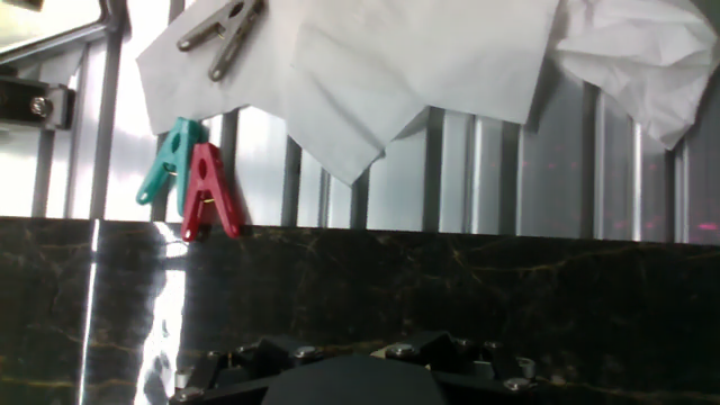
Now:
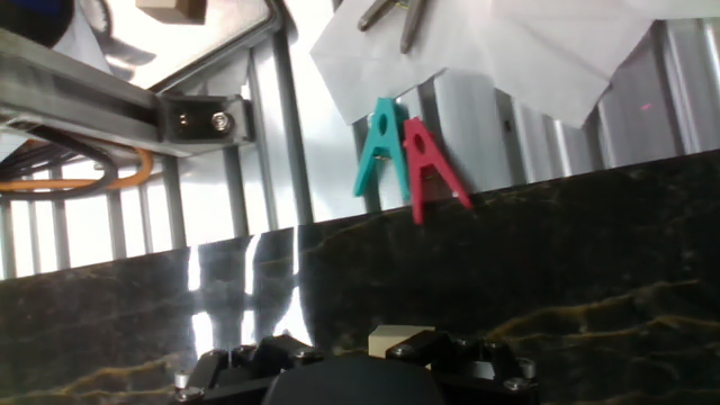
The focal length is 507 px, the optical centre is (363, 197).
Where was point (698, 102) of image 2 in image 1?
[451, 187]
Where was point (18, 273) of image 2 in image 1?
out of view
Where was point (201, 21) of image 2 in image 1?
[38, 8]
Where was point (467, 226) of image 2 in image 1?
[233, 253]
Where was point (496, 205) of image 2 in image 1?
[262, 240]
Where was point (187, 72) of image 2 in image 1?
[21, 52]
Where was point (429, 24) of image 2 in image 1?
[243, 59]
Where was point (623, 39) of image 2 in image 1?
[401, 115]
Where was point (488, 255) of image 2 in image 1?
[244, 284]
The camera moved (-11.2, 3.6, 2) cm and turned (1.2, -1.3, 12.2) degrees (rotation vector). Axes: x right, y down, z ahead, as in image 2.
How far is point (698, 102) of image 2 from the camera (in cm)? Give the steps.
Same point in image 1: (451, 187)
Lens distortion: small
Corrected for the turn = (451, 187) rotated by (-1.2, 1.3, -12.2) degrees = (460, 178)
Shift in x = 460 - 698 = -238 px
Pixels from centre = 460 - 363 = 97 px
Depth = (focal length * move right - pixels from centre * move ahead) / shift = (507 * (-11.2) - 97 * 2) / (-238) = (-5678.4 - 194) / (-238) = -5872.4 / (-238) = 24.7 cm
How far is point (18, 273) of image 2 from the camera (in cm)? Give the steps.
Same point in image 1: out of view, so can't triangulate
Depth ≈ 32.1 cm
